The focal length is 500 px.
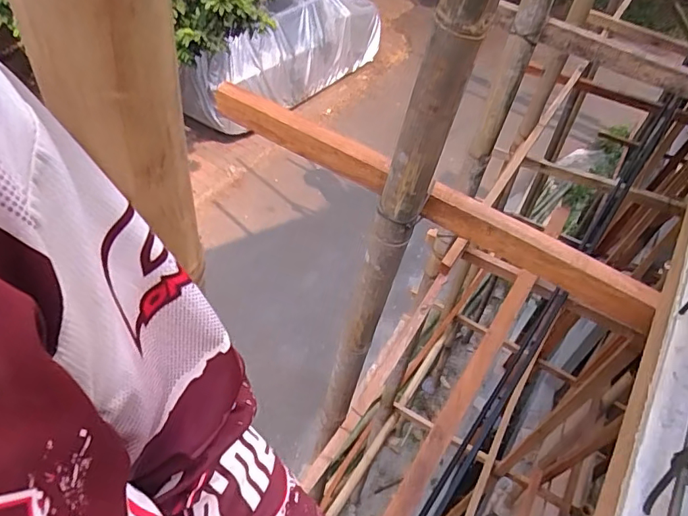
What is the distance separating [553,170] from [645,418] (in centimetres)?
225.0

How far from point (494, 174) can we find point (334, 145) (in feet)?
6.748

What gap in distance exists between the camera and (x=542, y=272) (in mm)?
803

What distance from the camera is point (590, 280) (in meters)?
0.770

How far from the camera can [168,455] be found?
0.947 ft

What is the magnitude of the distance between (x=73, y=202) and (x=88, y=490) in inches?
4.17

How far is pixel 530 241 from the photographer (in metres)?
0.796

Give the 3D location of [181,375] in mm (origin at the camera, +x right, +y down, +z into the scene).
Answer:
(-96, 69, 297)

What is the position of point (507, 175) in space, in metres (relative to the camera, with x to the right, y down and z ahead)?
(0.773, -0.391, 2.377)

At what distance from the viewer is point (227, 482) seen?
0.998 feet

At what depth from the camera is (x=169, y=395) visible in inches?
11.77

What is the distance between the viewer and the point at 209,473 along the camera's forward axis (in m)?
0.305

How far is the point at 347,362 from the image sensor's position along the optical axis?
1.204 meters

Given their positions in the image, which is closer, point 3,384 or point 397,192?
point 3,384

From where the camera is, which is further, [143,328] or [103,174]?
[143,328]

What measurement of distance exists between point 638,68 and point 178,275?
149.2 centimetres

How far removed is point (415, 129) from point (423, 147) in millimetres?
26

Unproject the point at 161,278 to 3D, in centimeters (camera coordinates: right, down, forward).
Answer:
(-9.6, 1.1, 26.6)

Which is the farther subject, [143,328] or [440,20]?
[440,20]

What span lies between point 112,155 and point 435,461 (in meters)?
1.301

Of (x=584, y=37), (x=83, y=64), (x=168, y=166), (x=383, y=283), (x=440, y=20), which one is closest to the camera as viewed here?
(x=83, y=64)

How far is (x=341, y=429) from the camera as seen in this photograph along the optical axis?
1495 mm

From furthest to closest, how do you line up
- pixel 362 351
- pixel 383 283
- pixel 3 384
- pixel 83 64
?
1. pixel 362 351
2. pixel 383 283
3. pixel 83 64
4. pixel 3 384
